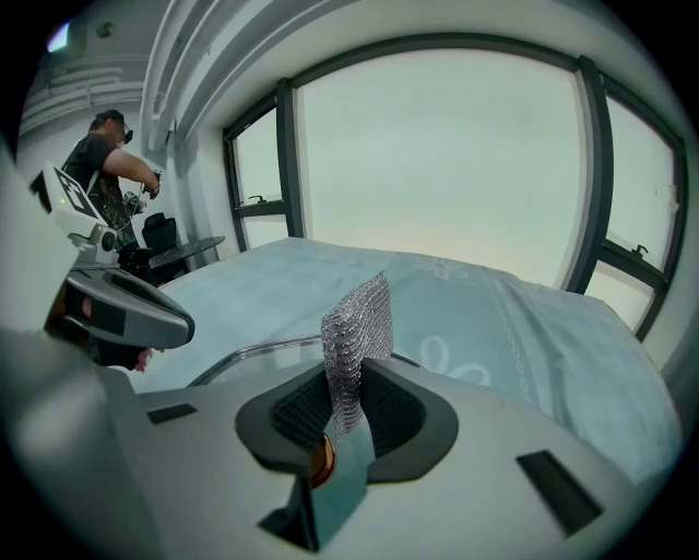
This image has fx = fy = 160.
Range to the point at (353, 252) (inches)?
21.6 in
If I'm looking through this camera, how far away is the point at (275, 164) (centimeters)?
102.3 cm
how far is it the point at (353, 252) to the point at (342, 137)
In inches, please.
28.1 in
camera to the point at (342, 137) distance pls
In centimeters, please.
74.3 cm
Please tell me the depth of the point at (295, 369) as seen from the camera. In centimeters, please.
8.1 cm
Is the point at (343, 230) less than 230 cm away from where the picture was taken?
yep
